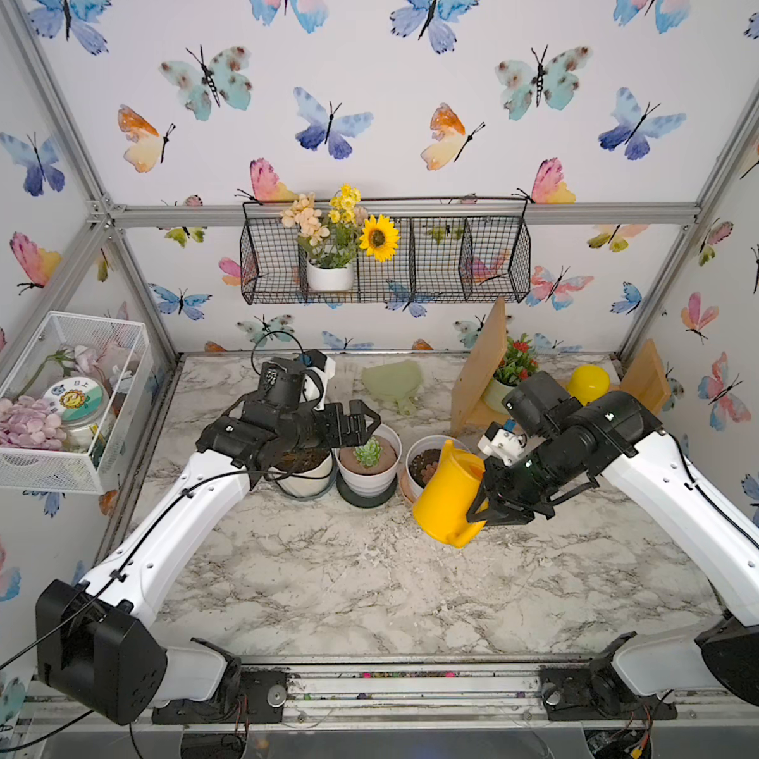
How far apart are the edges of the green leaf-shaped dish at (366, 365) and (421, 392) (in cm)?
15.2
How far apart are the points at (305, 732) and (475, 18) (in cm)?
113.9
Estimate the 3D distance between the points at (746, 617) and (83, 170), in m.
1.147
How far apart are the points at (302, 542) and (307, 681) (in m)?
0.237
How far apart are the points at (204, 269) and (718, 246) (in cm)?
106.4
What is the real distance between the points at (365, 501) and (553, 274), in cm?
66.9
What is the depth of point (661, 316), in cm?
112.4
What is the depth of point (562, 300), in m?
1.153
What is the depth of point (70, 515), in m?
0.843
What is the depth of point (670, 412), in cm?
109.7
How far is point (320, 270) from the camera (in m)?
0.930
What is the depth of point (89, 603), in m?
0.423
